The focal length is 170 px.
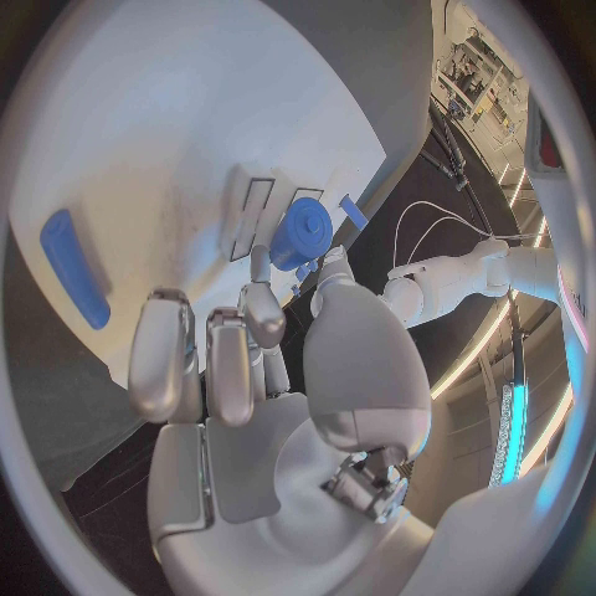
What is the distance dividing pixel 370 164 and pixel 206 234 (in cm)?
24.1

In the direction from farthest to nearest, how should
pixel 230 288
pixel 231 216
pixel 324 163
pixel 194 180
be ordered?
pixel 230 288, pixel 324 163, pixel 231 216, pixel 194 180

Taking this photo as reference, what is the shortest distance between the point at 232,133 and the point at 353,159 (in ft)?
0.504

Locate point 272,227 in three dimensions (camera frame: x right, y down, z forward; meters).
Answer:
(-0.015, -0.042, 0.121)

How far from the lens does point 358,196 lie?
268 mm

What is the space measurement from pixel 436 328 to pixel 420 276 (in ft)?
2.618

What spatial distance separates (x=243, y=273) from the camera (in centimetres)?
16.9

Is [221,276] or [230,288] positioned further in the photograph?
[230,288]

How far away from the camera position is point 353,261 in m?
0.738

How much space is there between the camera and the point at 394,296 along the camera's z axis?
11.80 inches

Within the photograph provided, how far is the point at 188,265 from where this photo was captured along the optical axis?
0.100 meters

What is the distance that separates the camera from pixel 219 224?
0.098 m

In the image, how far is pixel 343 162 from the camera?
150 millimetres

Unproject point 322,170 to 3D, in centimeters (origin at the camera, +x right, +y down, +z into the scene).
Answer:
(2.8, -9.4, 13.7)

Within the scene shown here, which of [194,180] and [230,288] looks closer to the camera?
[194,180]

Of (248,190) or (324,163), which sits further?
(324,163)

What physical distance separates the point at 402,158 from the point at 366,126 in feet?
1.027

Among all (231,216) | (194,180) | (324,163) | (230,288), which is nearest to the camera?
(194,180)

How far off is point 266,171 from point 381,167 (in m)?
0.280

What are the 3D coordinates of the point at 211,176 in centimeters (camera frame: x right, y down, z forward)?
(-4.1, -4.9, 7.1)

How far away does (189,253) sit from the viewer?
95mm

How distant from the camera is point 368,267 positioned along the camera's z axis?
701mm

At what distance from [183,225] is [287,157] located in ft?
0.247
